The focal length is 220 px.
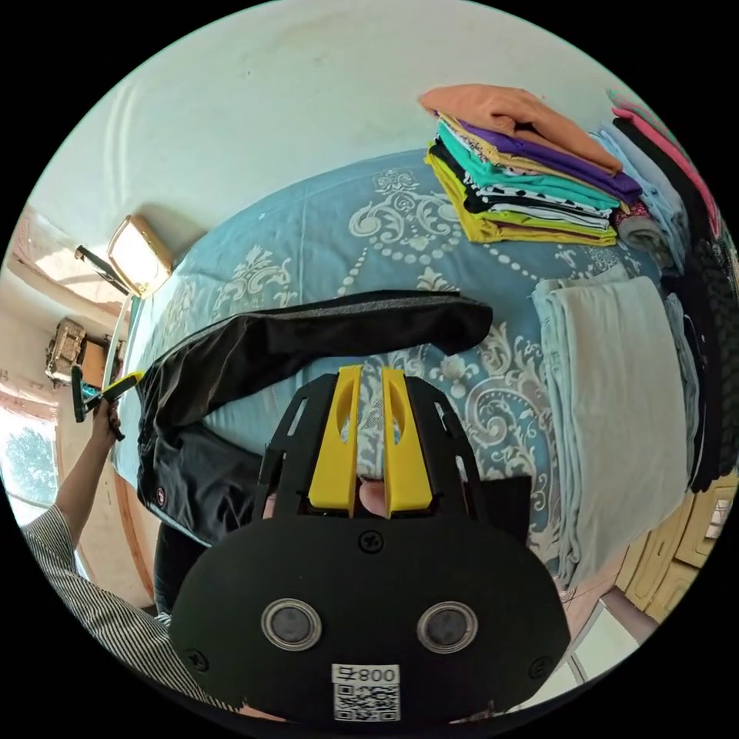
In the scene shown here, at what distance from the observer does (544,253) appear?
28.4 cm

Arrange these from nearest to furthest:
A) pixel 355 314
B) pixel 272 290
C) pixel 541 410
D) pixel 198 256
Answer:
pixel 541 410
pixel 355 314
pixel 272 290
pixel 198 256

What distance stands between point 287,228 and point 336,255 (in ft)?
0.722

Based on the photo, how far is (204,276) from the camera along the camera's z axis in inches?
21.03

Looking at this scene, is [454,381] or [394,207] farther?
[394,207]

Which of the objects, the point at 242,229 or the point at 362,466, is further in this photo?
the point at 242,229

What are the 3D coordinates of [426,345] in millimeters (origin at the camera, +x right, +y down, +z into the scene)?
(78, -49, 307)

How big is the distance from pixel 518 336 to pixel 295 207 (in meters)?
0.636

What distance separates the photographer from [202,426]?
1.276 ft

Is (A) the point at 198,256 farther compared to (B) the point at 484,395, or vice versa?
(A) the point at 198,256

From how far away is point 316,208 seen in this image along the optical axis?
1.472ft

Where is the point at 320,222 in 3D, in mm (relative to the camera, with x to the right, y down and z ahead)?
(-124, -372, 431)

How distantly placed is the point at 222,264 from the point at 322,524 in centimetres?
75.3

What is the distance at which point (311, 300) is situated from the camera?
383 mm

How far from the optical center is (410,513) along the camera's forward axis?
2.37 inches

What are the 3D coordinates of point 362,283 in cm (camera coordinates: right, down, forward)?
(-1.6, -16.7, 36.0)

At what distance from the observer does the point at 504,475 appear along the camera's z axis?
240 millimetres

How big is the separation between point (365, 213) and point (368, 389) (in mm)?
394

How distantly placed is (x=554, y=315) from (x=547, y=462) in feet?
0.642

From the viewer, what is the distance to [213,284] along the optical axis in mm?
503

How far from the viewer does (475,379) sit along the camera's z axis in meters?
0.277

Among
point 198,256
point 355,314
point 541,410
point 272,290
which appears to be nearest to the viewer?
point 541,410

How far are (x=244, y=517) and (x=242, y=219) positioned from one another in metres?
0.869
